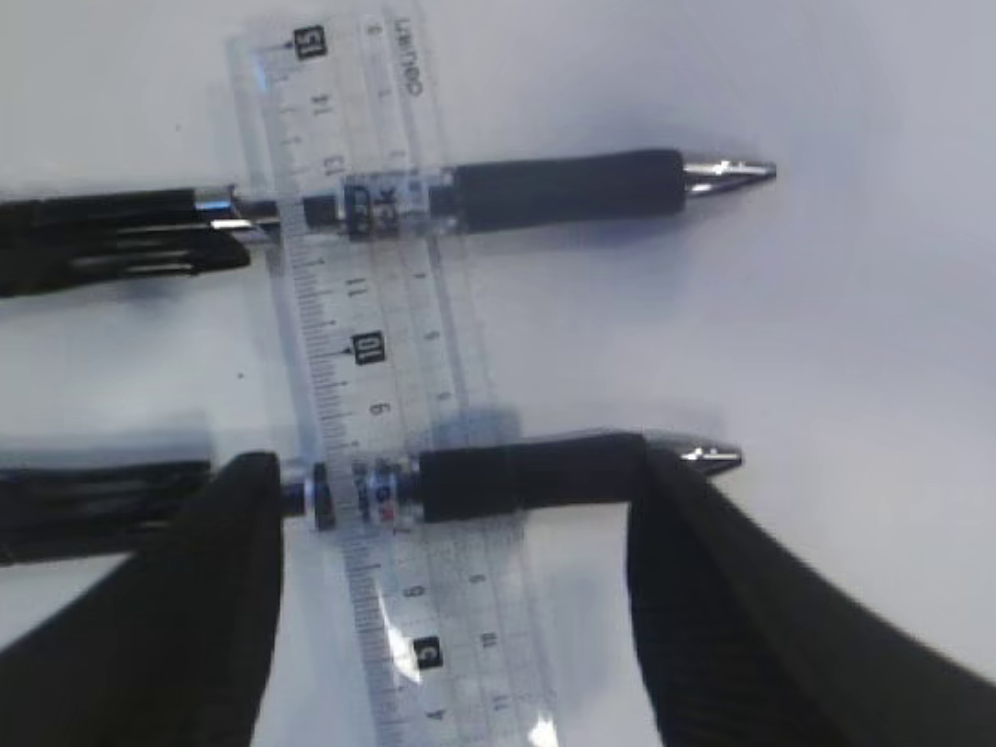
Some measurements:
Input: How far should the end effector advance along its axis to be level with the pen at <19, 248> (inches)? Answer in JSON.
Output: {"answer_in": 1.5}
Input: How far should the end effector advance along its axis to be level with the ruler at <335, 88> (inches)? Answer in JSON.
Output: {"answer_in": 1.9}
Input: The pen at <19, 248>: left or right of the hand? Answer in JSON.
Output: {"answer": "left"}
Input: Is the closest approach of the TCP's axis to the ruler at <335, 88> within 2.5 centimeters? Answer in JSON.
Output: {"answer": false}
